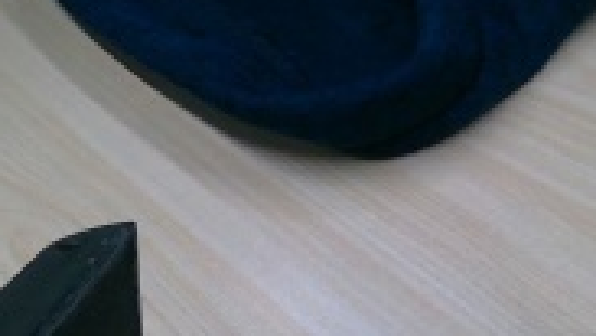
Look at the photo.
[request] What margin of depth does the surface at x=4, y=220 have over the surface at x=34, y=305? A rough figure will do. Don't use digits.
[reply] One hundred thirty-five millimetres
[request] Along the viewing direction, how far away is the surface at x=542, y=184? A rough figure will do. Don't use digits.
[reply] Two hundred four millimetres
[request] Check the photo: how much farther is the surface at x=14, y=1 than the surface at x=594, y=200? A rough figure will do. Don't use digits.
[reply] Ninety-nine millimetres
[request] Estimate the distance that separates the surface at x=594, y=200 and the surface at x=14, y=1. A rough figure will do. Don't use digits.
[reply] Two hundred thirty-six millimetres
